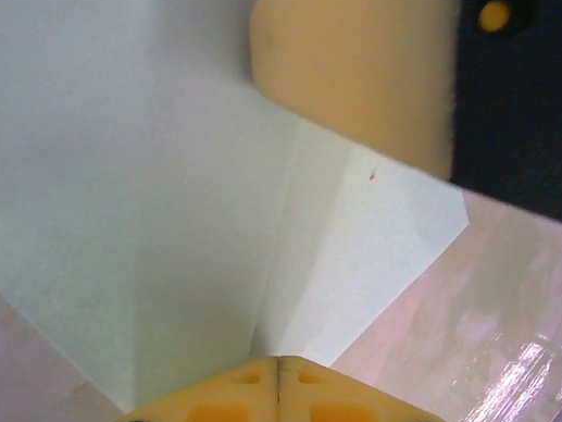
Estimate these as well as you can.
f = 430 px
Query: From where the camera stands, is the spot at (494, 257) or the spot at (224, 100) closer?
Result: the spot at (224, 100)
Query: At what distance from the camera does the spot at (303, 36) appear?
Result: 6.1 cm
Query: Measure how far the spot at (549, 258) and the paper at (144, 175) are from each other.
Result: 16.2 cm
